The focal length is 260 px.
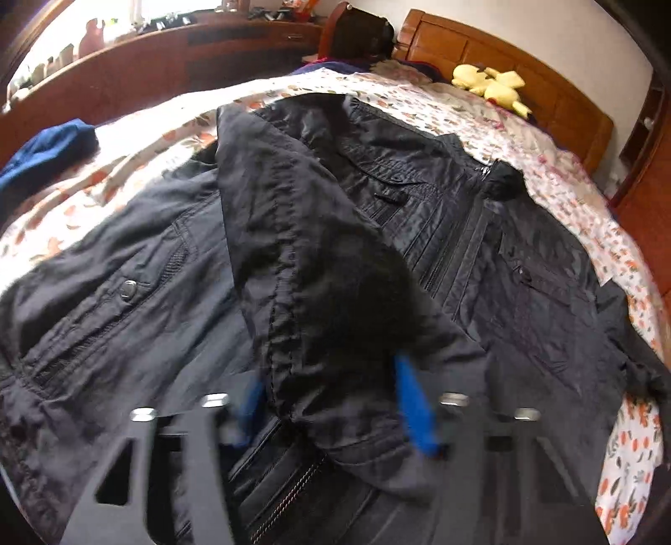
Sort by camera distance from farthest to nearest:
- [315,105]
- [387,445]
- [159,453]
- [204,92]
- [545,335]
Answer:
[204,92] > [315,105] > [545,335] > [387,445] > [159,453]

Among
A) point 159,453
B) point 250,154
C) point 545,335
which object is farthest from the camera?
point 545,335

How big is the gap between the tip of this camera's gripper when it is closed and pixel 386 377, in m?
0.029

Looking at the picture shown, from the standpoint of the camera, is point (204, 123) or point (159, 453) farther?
point (204, 123)

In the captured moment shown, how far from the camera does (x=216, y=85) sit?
0.852 metres

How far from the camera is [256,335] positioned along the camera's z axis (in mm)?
101

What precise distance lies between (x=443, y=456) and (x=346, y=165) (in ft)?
0.873

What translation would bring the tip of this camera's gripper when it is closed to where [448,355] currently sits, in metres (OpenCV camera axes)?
(0.063, 0.003, 0.004)

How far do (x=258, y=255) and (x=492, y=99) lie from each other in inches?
58.77

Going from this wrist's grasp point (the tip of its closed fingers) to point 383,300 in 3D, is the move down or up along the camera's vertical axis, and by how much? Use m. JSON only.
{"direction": "up", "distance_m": 0.030}

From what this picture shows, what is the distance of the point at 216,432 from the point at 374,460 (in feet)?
0.220

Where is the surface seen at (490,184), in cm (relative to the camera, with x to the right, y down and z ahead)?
(21.5, -14.0, 29.2)

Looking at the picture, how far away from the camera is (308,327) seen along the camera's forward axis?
0.325 ft

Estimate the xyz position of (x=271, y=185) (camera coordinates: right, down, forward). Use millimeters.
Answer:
(-29, -45, 108)

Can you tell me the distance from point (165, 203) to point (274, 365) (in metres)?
0.178

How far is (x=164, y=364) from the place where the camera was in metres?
0.110

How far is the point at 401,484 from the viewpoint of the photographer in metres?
0.080

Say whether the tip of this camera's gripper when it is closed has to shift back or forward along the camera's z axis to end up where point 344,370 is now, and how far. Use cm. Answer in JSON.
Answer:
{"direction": "back", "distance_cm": 2.4}

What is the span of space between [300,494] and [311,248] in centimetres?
11.0

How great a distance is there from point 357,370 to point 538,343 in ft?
0.553

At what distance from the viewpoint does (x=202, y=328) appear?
12.6 cm

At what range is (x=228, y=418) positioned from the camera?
0.070 m

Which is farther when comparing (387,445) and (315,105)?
(315,105)

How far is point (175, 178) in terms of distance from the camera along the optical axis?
0.206 m

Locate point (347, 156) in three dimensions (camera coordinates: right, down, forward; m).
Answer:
(0.013, -0.145, 0.265)

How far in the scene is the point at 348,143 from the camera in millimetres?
284

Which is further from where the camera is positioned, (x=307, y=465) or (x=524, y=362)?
(x=524, y=362)
